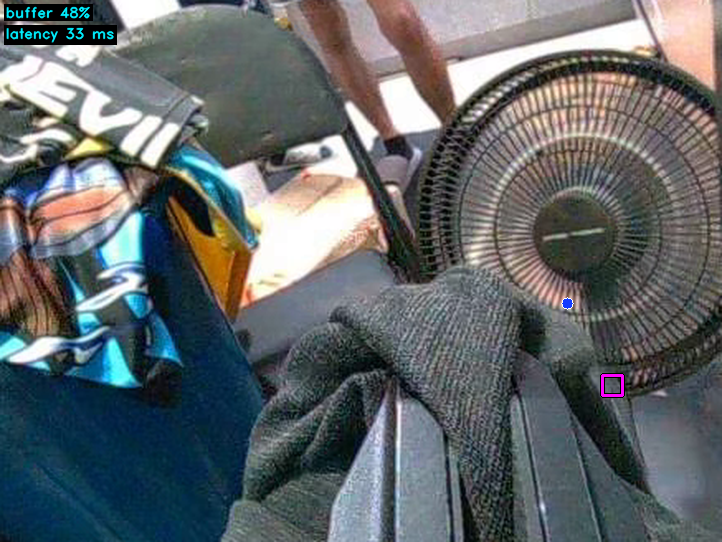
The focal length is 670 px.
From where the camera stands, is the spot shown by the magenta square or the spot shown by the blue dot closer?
the spot shown by the magenta square
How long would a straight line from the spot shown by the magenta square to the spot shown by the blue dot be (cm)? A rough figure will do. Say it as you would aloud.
fifty-six centimetres
